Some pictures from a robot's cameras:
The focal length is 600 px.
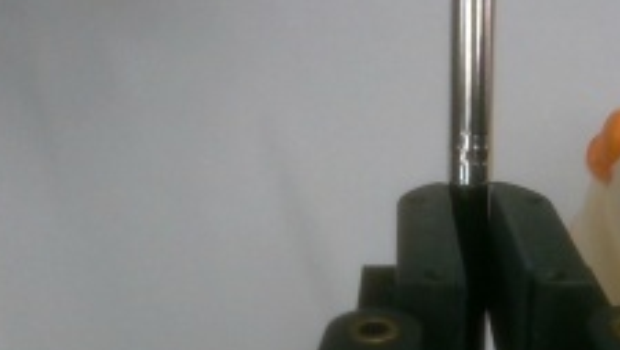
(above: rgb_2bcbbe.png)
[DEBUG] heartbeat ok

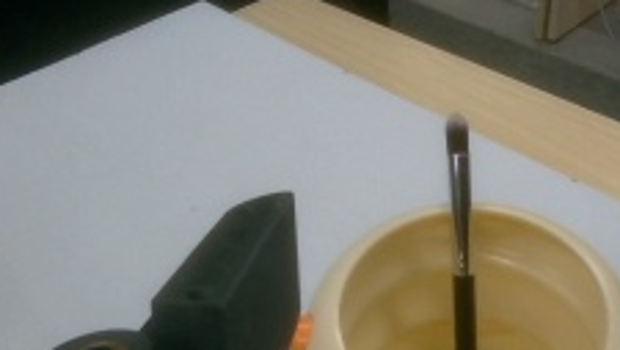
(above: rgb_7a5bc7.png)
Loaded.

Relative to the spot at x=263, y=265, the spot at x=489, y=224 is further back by 12.0 centimeters.
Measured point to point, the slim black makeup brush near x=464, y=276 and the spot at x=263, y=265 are 12.6 centimeters apart.
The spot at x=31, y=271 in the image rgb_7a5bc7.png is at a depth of 35.6 centimeters.
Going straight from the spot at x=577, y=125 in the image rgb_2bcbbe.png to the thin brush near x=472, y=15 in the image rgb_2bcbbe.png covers 18.4 centimeters.
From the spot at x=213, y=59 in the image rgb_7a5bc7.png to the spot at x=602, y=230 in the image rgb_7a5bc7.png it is 33.0 centimeters.
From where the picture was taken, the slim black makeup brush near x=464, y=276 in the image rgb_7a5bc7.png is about 19.5 centimeters away.
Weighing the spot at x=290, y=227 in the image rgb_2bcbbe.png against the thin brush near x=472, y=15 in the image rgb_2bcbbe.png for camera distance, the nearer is the thin brush near x=472, y=15 in the image rgb_2bcbbe.png.
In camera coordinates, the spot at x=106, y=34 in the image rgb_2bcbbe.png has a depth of 32.5 centimeters.
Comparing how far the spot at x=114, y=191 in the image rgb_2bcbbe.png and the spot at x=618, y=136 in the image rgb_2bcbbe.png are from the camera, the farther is the spot at x=114, y=191 in the image rgb_2bcbbe.png.
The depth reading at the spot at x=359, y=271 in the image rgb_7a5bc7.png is 19.6 centimeters.
